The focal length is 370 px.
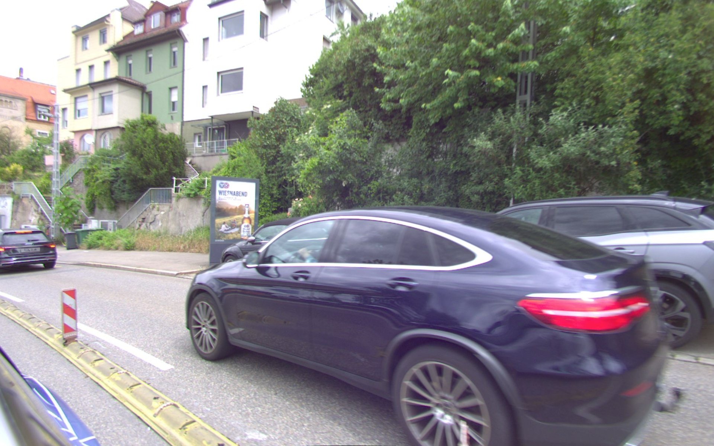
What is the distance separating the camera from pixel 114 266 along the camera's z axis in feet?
39.7

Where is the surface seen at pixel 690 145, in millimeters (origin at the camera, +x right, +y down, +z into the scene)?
(6541, -1432, 7164)

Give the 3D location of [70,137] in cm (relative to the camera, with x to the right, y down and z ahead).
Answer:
(-2789, -816, 3689)

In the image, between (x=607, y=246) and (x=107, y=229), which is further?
(x=107, y=229)

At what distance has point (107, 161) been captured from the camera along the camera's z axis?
2661cm

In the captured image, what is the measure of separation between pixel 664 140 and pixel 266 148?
13206mm

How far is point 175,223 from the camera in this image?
19212 millimetres

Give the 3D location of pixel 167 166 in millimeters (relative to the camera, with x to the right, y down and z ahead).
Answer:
(-10629, -3098, 21381)

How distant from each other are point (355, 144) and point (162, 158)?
53.6ft

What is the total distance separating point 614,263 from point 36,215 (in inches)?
1332

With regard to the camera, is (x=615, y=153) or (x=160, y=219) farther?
(x=160, y=219)

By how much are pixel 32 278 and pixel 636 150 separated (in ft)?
50.1

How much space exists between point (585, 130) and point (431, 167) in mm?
3829

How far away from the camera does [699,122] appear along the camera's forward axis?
621cm

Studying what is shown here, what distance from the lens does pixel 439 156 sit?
1088cm

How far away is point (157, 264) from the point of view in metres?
12.0

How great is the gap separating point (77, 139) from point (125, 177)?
1686 cm

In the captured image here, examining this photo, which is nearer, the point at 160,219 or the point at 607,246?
the point at 607,246

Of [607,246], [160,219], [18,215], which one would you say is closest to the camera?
[607,246]

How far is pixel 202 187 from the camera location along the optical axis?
18.4 m

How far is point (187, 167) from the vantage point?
81.3 ft

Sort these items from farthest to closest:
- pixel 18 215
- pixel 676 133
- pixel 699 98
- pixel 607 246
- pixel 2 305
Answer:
pixel 18 215 → pixel 676 133 → pixel 2 305 → pixel 699 98 → pixel 607 246

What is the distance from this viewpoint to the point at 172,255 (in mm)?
14583
